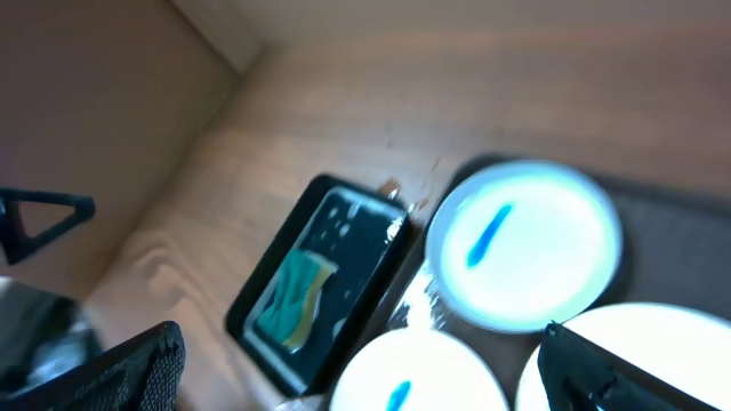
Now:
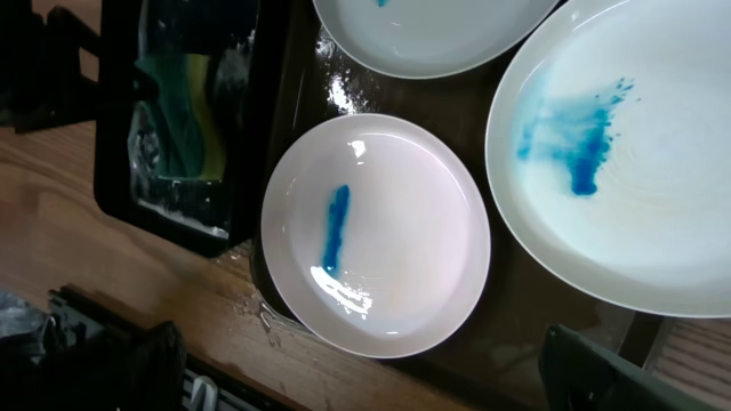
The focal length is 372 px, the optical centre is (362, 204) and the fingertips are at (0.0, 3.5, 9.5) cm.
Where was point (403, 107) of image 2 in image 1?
[467, 339]
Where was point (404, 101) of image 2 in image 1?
[469, 333]
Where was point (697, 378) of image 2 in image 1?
out of view
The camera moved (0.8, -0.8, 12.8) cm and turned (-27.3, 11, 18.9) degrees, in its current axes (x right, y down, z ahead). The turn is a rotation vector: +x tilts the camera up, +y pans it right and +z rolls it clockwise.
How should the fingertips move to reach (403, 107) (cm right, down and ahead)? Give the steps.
Match in image 1: (467, 339)
Lens distortion: small, but the shift is too small to rely on once the turn is undone
Depth by eye ≈ 27.7 cm
Right of the camera = (x − centre x) × depth ÷ focal length = (403 − 362) × 27.7 ÷ 372 = 3.1 cm
Down from the camera = (y − centre y) × depth ÷ focal length = (107 − 204) × 27.7 ÷ 372 = -7.2 cm
Offset = (right, down, depth) − fingertips = (3.1, -7.2, 27.7) − (0.0, 3.5, 9.5) = (3.1, -10.7, 18.2) cm
Between the fingers? no
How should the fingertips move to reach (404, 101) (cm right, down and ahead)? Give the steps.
Match in image 1: (469, 333)
Lens distortion: small, but the shift is too small to rely on once the turn is undone
Depth by eye ≈ 27.6 cm
Right of the camera = (x − centre x) × depth ÷ focal length = (404 − 362) × 27.6 ÷ 372 = 3.1 cm
Down from the camera = (y − centre y) × depth ÷ focal length = (101 − 204) × 27.6 ÷ 372 = -7.6 cm
Offset = (right, down, depth) − fingertips = (3.1, -7.6, 27.6) − (0.0, 3.5, 9.5) = (3.1, -11.1, 18.1) cm
Between the fingers? no
